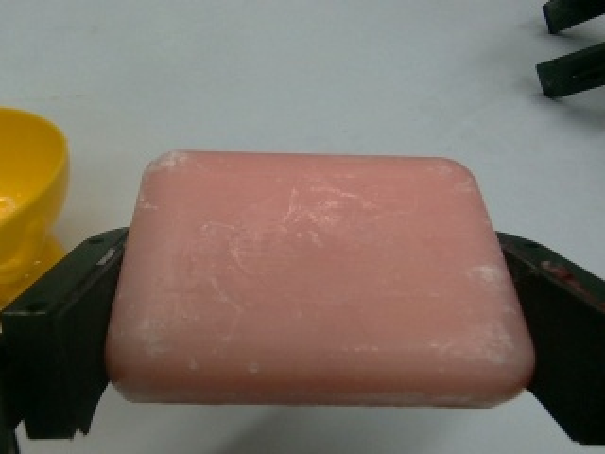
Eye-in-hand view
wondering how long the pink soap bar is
Approximately 7.3 cm
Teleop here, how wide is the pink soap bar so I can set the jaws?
Approximately 5.0 cm
